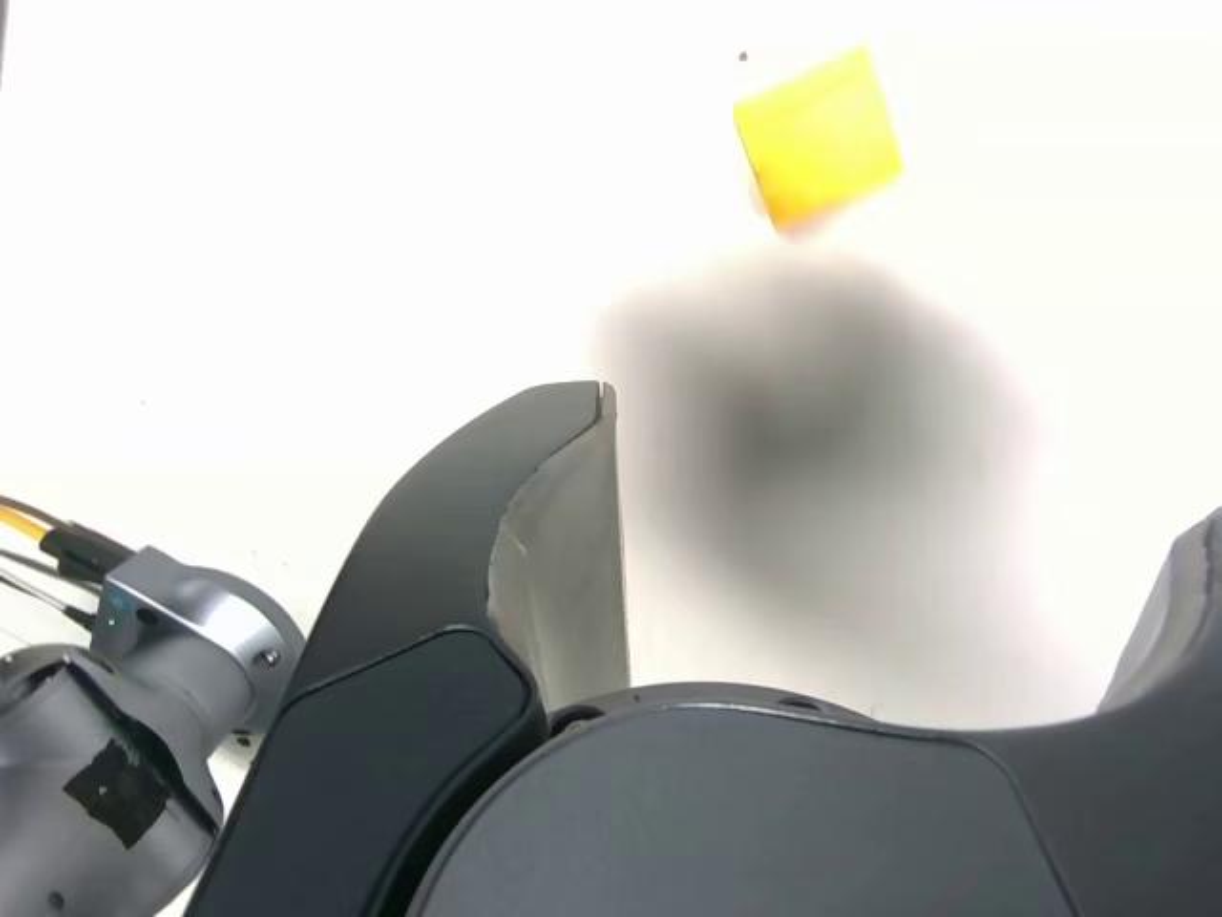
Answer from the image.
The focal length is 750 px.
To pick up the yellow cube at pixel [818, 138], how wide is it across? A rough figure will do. ~0.04 meters
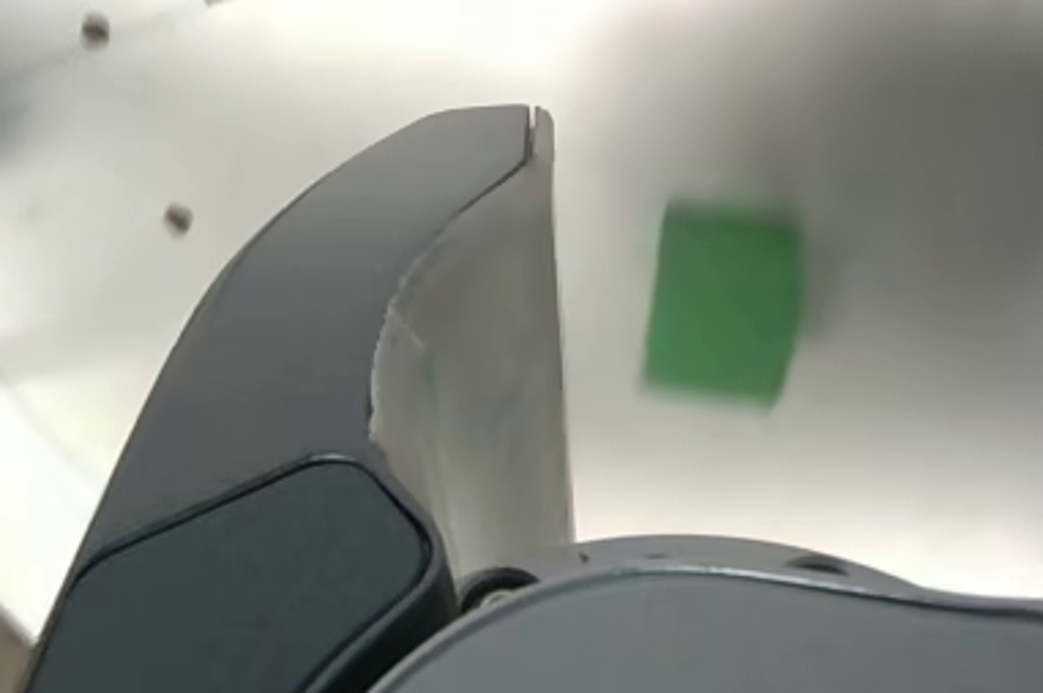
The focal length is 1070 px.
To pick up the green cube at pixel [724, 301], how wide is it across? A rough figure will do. ~0.04 meters
